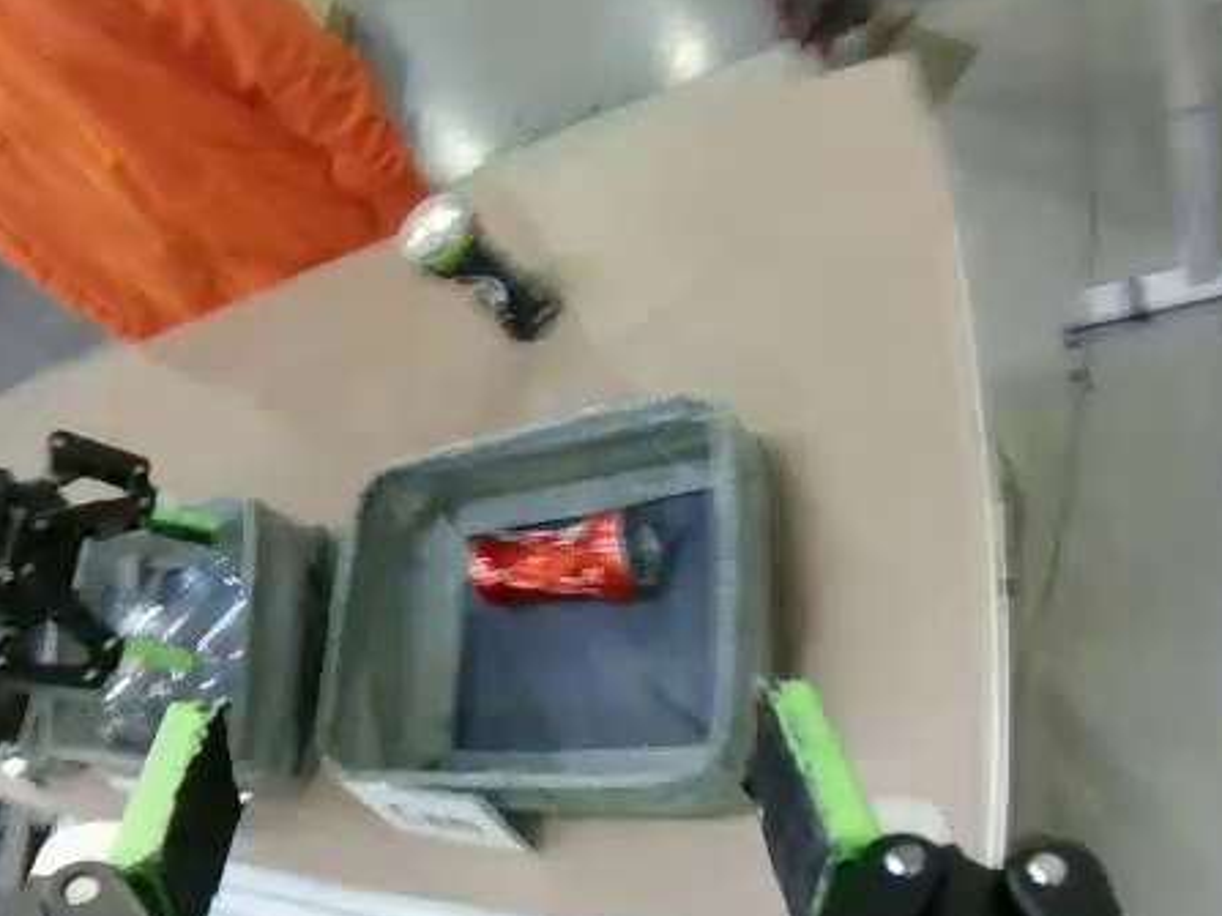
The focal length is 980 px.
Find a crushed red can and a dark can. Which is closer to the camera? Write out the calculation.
Crushed red can: pixel (602, 553), depth ≈ 58.1 cm
Dark can: pixel (446, 244), depth ≈ 68.5 cm
Compare the depths: 58.1 < 68.5
Answer: crushed red can
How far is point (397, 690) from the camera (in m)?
0.67
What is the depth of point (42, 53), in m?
0.91
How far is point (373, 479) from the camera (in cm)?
68.5
